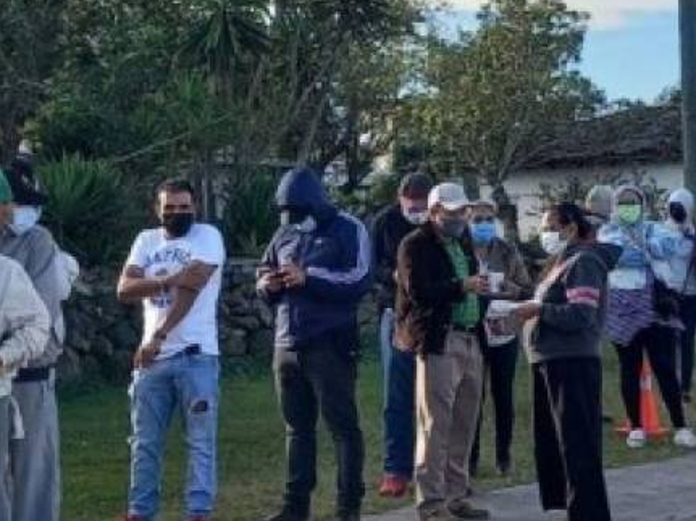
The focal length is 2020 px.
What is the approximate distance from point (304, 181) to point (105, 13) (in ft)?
61.3

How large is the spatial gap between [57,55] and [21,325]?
16.5m

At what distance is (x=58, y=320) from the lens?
9.68m

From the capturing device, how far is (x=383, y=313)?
12.8m

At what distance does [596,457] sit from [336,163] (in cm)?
2405

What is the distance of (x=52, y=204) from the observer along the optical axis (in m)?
18.9

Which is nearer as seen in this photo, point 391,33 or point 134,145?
point 134,145

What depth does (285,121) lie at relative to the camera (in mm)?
23322

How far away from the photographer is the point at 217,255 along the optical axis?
10.6 m

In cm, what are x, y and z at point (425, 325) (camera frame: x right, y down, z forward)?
(42, 35, 1084)

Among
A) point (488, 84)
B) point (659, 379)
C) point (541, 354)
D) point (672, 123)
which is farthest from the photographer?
point (672, 123)

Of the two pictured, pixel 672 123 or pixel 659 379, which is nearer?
pixel 659 379

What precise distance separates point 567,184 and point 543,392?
26.0m

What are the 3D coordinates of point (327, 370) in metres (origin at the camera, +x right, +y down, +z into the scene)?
(-0.11, 0.58, 10.79)

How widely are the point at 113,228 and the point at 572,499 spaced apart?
9813 mm

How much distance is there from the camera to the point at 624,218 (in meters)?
14.1

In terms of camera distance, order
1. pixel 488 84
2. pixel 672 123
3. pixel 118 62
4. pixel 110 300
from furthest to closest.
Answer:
pixel 672 123 > pixel 488 84 > pixel 118 62 > pixel 110 300

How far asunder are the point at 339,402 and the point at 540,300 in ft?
3.97

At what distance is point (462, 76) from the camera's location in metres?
34.9

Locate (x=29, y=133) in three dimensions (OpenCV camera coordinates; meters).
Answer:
(-3.48, -1.40, 22.35)

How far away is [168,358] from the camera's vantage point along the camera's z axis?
415 inches

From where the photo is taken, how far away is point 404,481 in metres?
12.2

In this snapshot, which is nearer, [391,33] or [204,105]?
[204,105]
